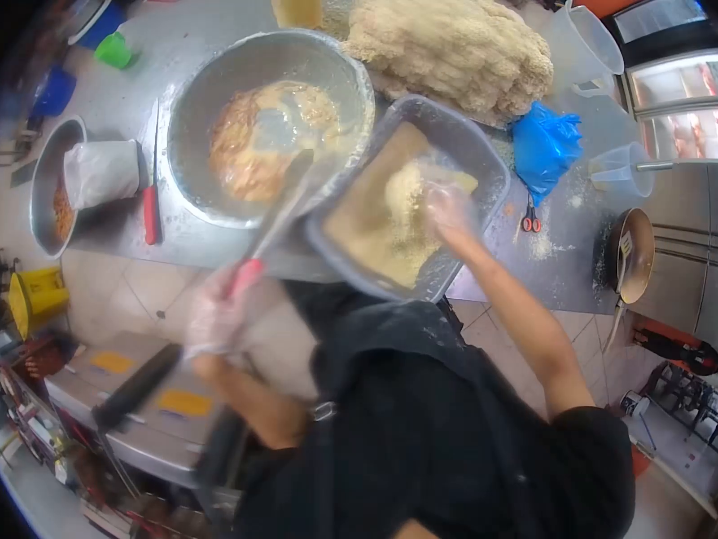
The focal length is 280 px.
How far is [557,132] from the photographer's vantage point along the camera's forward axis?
39.0 centimetres

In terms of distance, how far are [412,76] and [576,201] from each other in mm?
560

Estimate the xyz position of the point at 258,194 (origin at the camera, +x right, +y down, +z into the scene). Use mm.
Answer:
(-195, -145, 498)

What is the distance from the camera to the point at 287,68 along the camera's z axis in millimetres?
443

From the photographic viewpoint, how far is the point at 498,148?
541mm

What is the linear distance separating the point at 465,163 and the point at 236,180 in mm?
461

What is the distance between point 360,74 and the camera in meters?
0.369

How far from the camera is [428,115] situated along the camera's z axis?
1.435ft

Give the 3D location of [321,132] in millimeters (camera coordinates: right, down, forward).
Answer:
(-78, -272, 500)

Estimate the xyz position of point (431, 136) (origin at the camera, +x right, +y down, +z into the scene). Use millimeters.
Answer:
(139, -267, 491)

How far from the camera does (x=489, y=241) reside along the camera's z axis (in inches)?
22.31

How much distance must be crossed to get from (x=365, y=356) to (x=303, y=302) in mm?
349

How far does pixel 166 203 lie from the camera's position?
45.6 cm

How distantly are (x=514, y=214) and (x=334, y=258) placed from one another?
433mm

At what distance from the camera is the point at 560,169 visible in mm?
471

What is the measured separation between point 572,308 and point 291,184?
76.5 centimetres

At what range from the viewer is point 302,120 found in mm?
495

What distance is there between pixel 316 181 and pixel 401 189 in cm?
13.5
